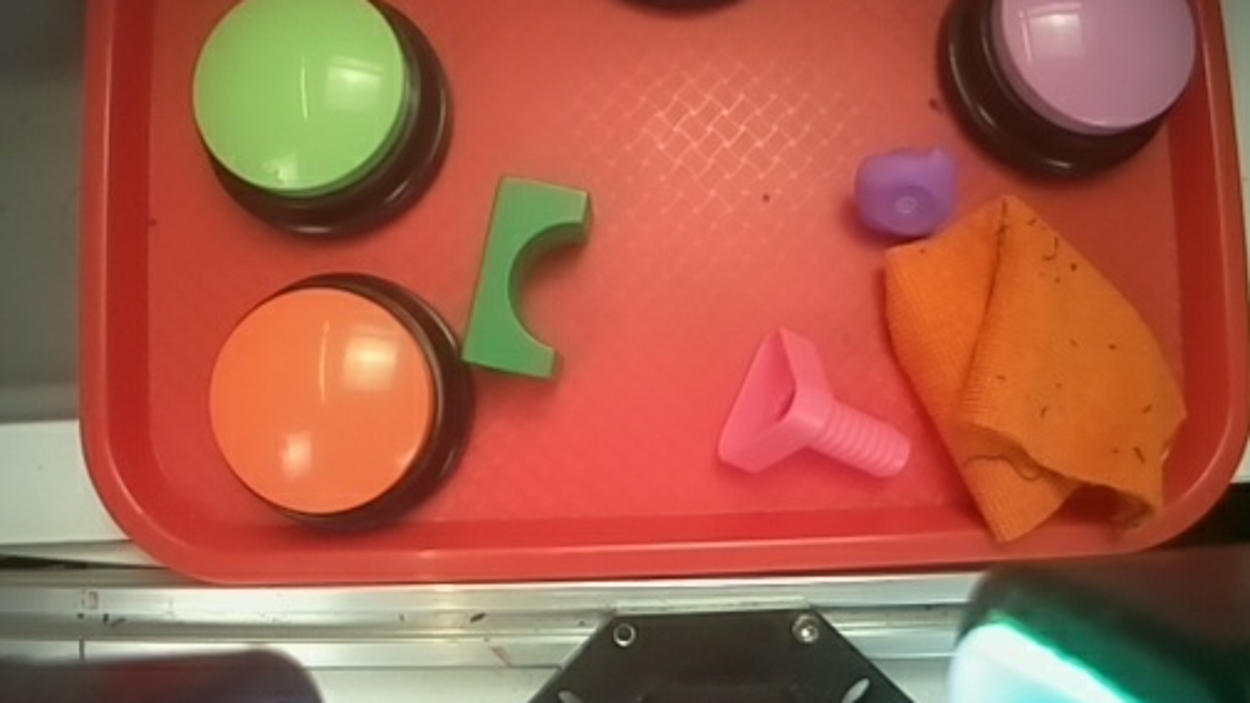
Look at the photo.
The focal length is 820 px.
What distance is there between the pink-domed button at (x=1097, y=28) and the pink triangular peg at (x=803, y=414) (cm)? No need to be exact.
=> 16 cm
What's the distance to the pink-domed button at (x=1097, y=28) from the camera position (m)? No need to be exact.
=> 0.26 m or so.
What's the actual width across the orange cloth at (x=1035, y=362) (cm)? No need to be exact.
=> Around 8 cm across.
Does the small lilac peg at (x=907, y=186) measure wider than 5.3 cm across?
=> nope
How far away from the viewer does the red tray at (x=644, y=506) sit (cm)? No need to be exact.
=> It's about 28 cm away.
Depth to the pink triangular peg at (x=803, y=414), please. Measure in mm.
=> 243 mm.
